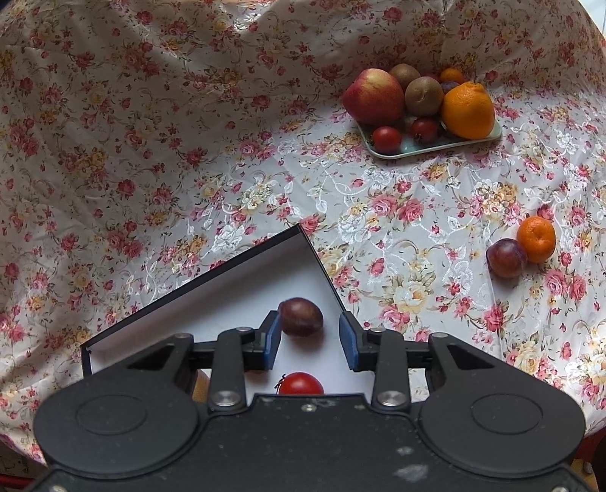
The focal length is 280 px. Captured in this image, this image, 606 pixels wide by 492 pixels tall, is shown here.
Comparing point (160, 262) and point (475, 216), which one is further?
point (160, 262)

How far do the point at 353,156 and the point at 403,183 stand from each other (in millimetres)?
72

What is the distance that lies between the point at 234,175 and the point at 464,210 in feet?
0.937

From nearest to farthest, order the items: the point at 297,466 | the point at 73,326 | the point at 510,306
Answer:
the point at 297,466 < the point at 510,306 < the point at 73,326

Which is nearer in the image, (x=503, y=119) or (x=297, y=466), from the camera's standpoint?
(x=297, y=466)

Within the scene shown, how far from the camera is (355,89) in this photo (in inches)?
11.04

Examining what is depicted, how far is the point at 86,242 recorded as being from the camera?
0.303 metres

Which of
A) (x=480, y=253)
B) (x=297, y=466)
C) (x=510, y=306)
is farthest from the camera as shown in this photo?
(x=480, y=253)

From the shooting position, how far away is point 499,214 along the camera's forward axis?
23.7 centimetres

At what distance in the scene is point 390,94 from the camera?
27.3cm

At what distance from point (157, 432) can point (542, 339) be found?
270mm

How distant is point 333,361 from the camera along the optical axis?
8.63 inches

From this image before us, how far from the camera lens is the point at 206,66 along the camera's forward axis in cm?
30.0

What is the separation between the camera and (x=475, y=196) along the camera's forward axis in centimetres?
25.1

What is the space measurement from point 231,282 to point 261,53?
0.291 meters

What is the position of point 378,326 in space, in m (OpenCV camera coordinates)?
(0.057, 0.065, 0.226)

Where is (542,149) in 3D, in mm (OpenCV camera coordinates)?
(291, -125, 251)

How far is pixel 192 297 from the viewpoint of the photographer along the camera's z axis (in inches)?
10.26

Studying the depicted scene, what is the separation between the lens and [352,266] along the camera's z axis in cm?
25.7

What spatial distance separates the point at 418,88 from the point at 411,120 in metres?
0.065

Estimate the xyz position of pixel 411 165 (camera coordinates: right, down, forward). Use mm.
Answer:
(112, -93, 292)

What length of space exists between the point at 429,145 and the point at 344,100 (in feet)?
0.376
